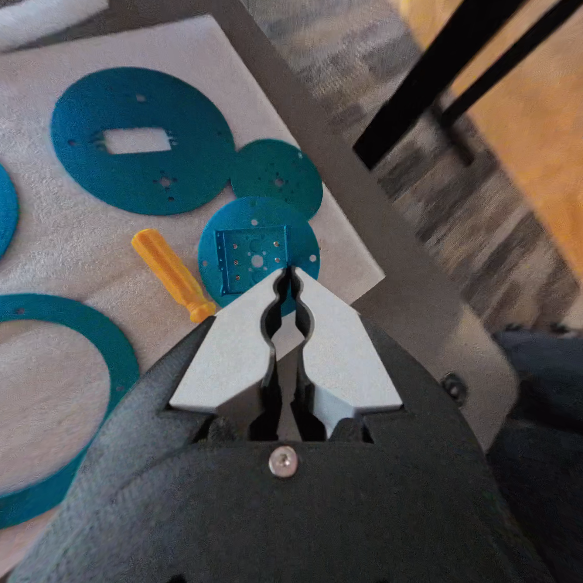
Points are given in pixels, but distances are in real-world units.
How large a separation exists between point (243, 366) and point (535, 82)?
2.841 metres

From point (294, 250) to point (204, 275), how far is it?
2.25 inches

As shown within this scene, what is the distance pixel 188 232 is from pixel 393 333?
191 millimetres

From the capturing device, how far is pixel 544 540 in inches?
9.55

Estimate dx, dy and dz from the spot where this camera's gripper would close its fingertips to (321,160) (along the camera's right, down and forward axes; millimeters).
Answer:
(29, -108, 77)

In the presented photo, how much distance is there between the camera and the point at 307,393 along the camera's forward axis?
0.072m

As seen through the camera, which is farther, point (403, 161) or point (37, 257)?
point (403, 161)

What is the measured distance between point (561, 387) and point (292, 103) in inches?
18.92

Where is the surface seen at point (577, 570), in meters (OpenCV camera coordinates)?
(0.254, 0.247, 0.217)

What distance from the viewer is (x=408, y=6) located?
1.447 meters

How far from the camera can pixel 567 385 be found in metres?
0.322

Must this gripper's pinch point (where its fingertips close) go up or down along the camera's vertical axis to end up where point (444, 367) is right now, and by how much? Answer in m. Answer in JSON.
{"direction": "down", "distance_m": 0.087}

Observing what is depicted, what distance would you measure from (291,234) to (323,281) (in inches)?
2.76

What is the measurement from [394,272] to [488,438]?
0.601 feet

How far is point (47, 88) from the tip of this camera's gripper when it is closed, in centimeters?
20.9

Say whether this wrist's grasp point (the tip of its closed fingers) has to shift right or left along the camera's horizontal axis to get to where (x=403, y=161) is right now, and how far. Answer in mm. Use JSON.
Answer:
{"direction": "right", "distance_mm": 569}

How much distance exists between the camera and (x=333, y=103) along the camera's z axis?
1.164m

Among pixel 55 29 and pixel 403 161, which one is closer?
pixel 55 29

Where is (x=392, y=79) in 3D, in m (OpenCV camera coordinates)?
(0.544, -1.140, 1.313)

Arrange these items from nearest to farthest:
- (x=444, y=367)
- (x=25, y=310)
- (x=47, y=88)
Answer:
(x=25, y=310) < (x=47, y=88) < (x=444, y=367)

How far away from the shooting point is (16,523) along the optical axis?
12.4cm

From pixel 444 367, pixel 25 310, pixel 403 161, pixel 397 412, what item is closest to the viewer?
pixel 397 412

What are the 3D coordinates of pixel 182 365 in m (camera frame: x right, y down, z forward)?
(-0.034, 0.023, 0.076)

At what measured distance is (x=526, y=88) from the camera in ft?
5.555

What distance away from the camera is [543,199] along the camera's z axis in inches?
61.03

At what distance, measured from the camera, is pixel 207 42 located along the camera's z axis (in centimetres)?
21.2

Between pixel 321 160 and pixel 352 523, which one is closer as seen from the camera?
pixel 352 523
